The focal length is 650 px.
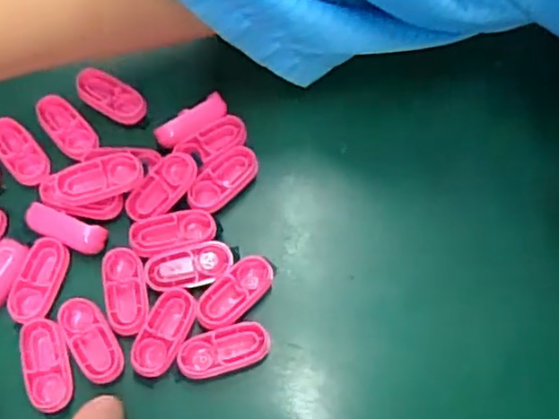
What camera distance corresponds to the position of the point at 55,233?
10.10 inches

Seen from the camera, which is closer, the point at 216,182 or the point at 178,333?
the point at 178,333

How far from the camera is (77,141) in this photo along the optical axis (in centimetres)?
27.7

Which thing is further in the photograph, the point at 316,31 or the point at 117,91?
the point at 117,91

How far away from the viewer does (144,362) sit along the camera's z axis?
0.237m

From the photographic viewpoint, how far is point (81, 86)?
11.39 inches

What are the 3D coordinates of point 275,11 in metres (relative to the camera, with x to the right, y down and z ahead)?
(-0.002, -0.074, 0.242)

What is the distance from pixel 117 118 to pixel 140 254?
0.067 m

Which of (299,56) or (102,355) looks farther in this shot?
(299,56)

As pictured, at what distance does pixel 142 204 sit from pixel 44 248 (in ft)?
0.138

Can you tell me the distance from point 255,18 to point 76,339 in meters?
0.137

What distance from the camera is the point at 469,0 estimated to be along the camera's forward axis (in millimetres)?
250

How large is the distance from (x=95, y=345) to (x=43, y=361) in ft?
0.063

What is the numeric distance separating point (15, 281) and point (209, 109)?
106 mm

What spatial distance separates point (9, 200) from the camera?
0.277 m

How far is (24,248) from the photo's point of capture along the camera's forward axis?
255 millimetres

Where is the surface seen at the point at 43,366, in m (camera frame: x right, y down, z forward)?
(-0.086, 0.057, 0.235)

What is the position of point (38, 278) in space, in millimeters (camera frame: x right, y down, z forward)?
(-94, 27, 250)

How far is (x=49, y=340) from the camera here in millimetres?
239

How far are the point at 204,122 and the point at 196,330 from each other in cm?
9.0

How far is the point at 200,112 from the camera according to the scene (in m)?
0.279
